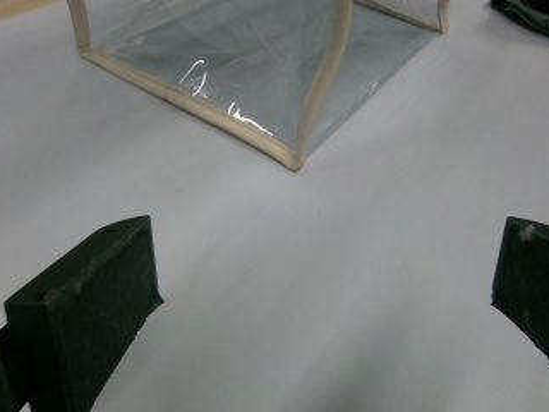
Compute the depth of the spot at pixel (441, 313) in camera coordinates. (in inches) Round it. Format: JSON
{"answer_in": 7}
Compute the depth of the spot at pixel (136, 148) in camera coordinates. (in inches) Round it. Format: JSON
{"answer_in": 9}
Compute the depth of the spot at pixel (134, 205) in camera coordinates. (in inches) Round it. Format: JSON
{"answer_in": 8}
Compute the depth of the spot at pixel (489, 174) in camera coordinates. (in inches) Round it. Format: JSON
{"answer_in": 9}
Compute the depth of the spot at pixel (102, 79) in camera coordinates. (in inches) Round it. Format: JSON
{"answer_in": 11}
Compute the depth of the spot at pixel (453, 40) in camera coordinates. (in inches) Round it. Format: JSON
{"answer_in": 13}
